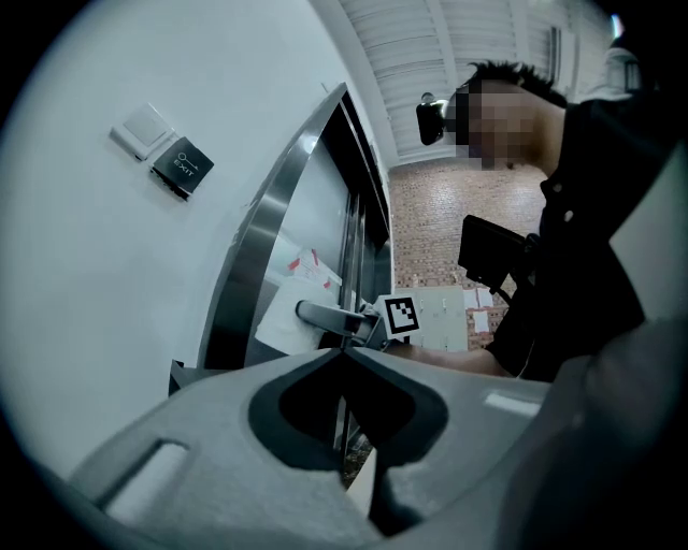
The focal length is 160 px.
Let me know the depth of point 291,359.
8.9 centimetres
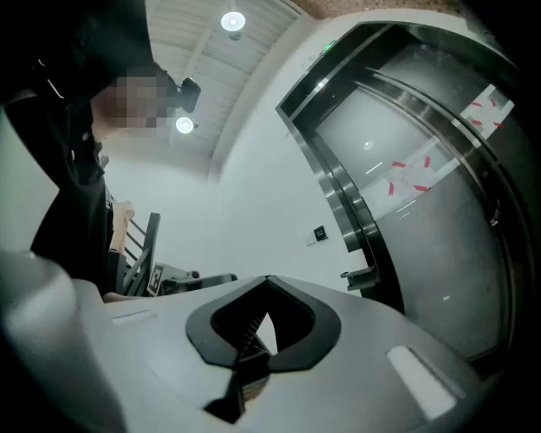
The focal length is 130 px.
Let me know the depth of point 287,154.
137.0 centimetres
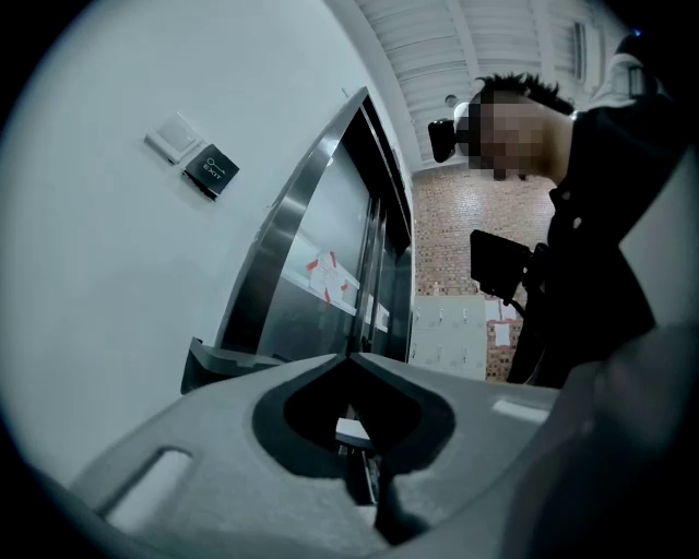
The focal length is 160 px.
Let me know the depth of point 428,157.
391.7 centimetres
